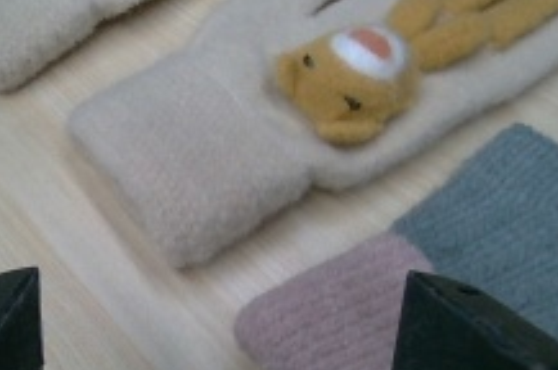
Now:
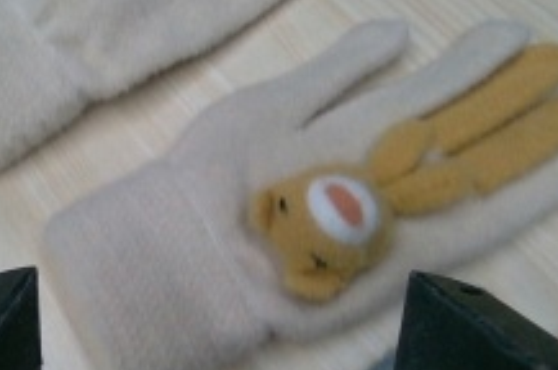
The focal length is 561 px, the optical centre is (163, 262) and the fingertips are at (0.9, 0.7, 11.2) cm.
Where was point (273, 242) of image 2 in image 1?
[302, 100]
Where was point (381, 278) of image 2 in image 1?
[416, 122]
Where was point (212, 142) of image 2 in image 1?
[227, 28]
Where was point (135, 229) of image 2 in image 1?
[160, 103]
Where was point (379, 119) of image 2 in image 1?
out of view
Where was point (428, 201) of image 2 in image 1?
[449, 49]
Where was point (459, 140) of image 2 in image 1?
[467, 4]
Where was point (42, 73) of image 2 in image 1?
out of view
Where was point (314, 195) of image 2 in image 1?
[340, 40]
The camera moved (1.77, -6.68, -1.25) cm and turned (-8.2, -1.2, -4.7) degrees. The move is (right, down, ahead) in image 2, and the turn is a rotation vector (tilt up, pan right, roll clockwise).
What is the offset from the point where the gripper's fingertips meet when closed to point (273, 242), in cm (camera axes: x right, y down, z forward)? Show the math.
Match in image 1: (302, 100)
Lens distortion: small
With the camera's turn undone = (302, 100) rotated by (8.2, 1.2, 4.7) degrees = (339, 21)
Shift in y = 21 - 242 = -221 px
Pixels from centre = 21 - 262 = -241 px
Depth = (focal length * move down - pixels from centre * move ahead) / shift = (561 * (-6.68) - (-241) * (-1.25)) / (-221) = (-3747.48 - 301.25) / (-221) = -4048.73 / (-221) = 18.3 cm
Right of the camera = (x - centre x) * depth / focal length = (273 - 163) * 18.3 / 561 = 3.6 cm
Down from the camera = (y - centre y) * depth / focal length = (242 - 262) * 18.3 / 561 = -0.7 cm
Offset = (right, down, depth) - fingertips = (3.6, -0.7, 18.3) - (0.9, 0.7, 11.2) = (2.7, -1.4, 7.1) cm
Between the fingers? no
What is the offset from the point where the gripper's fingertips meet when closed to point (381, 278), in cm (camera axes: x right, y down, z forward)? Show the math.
Match in image 1: (416, 122)
Lens distortion: small
With the camera's turn undone = (416, 122) rotated by (8.2, 1.2, 4.7) degrees = (457, 55)
Shift in y = 55 - 278 = -223 px
Pixels from centre = 55 - 262 = -207 px
Depth = (focal length * move down - pixels from centre * move ahead) / shift = (561 * (-6.68) - (-207) * (-1.25)) / (-223) = (-3747.48 - 258.75) / (-223) = -4006.23 / (-223) = 18.0 cm
Right of the camera = (x - centre x) * depth / focal length = (381 - 163) * 18.0 / 561 = 7.0 cm
Down from the camera = (y - centre y) * depth / focal length = (278 - 262) * 18.0 / 561 = 0.5 cm
Offset = (right, down, depth) - fingertips = (7.0, 0.5, 18.0) - (0.9, 0.7, 11.2) = (6.1, -0.2, 6.8) cm
Between the fingers? no
